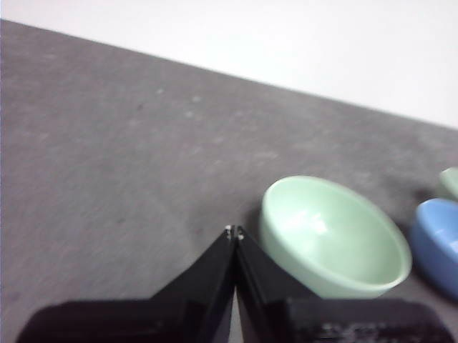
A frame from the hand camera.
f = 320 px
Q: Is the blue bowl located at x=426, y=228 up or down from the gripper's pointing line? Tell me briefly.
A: Move the gripper down.
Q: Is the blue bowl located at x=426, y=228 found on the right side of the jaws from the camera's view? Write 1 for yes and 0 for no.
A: 1
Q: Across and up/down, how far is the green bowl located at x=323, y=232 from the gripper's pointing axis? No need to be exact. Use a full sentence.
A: Move the gripper 10 cm to the right and 12 cm down.
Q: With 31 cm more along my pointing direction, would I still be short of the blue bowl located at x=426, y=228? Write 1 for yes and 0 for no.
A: 0
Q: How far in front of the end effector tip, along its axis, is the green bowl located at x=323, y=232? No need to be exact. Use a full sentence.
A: Depth-wise, along the approach, the green bowl located at x=323, y=232 lies in front of the fingers by 20 cm.
